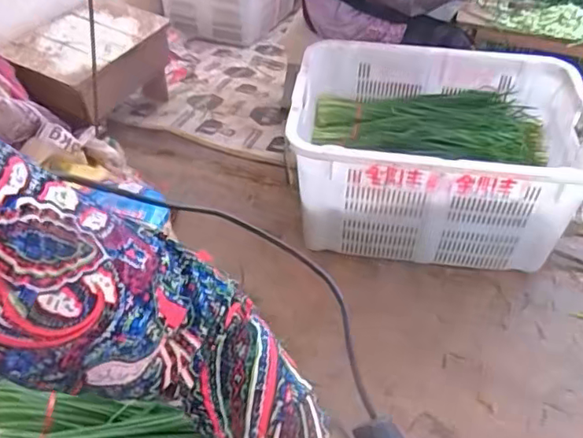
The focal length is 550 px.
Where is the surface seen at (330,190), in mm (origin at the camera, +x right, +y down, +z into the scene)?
(85, -63, 1204)

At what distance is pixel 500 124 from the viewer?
1282 mm

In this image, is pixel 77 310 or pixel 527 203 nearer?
pixel 77 310

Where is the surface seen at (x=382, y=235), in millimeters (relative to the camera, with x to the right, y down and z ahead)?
(213, 39, 1273)

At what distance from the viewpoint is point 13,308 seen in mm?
223

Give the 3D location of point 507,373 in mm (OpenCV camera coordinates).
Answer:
(437, 310, 1089)

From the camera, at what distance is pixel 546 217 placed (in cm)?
113.5

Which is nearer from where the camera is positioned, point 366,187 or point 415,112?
point 366,187

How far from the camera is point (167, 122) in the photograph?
5.974ft

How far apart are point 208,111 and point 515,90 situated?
93.5cm

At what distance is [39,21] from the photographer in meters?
1.586

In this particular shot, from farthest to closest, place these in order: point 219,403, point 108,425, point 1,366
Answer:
point 108,425, point 219,403, point 1,366

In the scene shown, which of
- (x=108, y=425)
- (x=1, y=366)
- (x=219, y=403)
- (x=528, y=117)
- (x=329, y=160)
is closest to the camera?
(x=1, y=366)

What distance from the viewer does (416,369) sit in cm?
109.8

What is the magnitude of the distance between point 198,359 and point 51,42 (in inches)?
57.77

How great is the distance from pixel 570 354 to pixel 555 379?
0.270 feet

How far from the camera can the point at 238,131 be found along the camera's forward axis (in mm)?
1715

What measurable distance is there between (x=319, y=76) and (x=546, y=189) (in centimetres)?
68.1

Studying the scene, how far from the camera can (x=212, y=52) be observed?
2122mm

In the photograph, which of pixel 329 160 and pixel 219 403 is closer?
pixel 219 403

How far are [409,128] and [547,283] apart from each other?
49.6 centimetres

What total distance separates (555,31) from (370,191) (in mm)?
814

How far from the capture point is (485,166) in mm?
1044
